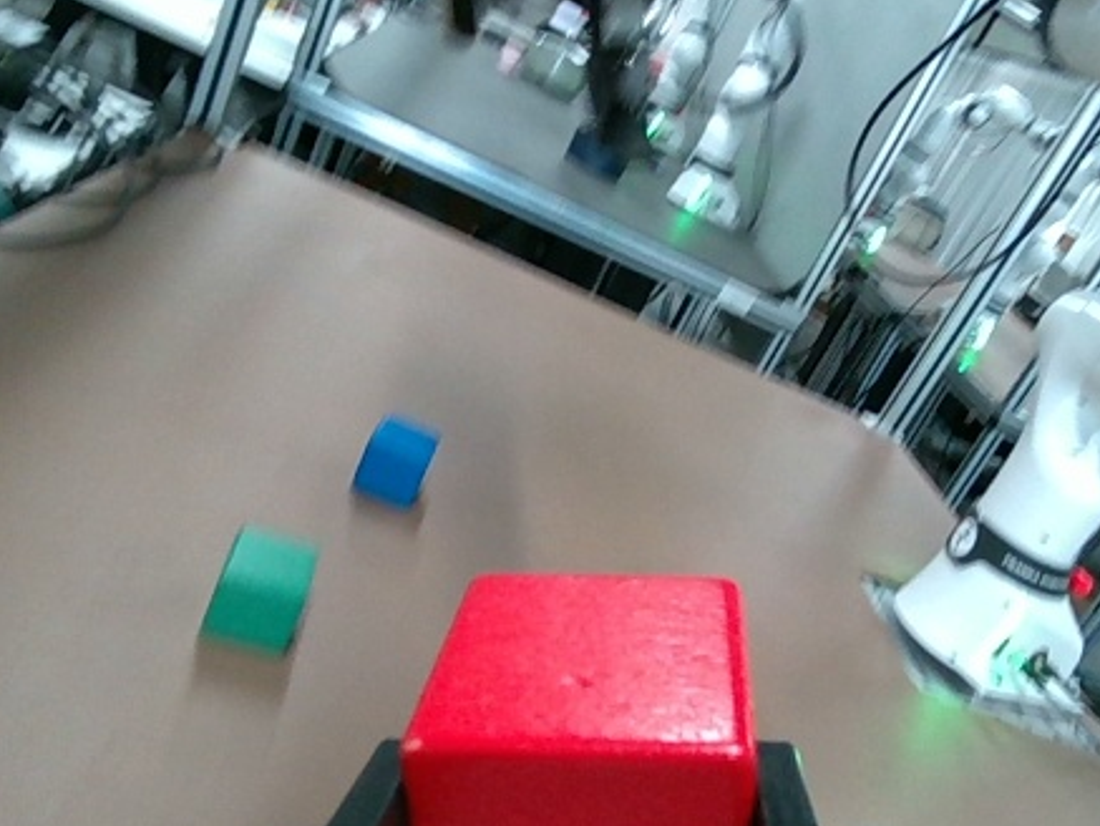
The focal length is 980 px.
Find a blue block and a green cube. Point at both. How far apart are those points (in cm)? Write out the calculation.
Blue block: pixel (398, 452), depth ≈ 78.1 cm
Green cube: pixel (260, 600), depth ≈ 58.0 cm
Gap in the image plane ≈ 8.9 cm
Depth gap = 78.1 - 58.0 = 20.1 cm
Straight-line distance = √(gap in the image plane² + depth gap²) = √(8.9² + 20.1²) = 22.0 cm
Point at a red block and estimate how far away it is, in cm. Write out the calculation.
Position in the image: (577, 751)
Edge pixels: (409, 790), (756, 790)
Size in the image = 756 - 409 = 347 px
Physical size ≈ 4.8 cm
Distance = focal length × physical size / size in the image = 980 × 4.8 / 347 = 13.6 cm
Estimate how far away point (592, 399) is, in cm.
122.5
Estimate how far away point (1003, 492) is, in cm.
100.3
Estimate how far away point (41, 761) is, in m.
0.466
